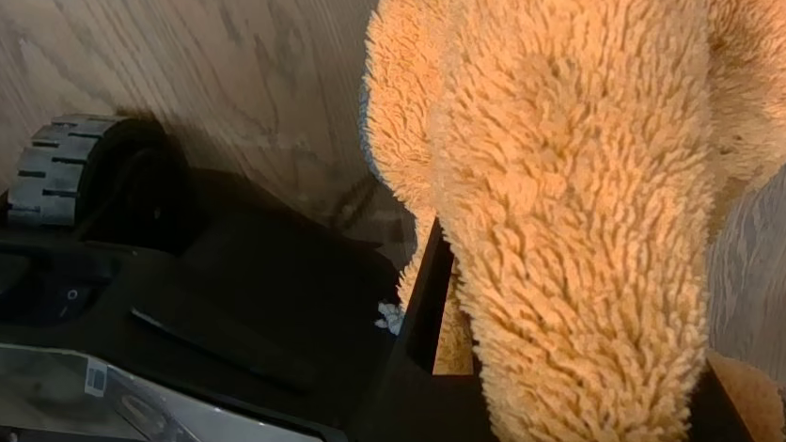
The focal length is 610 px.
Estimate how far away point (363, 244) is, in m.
0.579
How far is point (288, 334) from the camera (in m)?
0.409
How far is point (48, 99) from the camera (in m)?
0.509
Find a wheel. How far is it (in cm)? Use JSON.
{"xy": [76, 152], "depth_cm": 42.8}
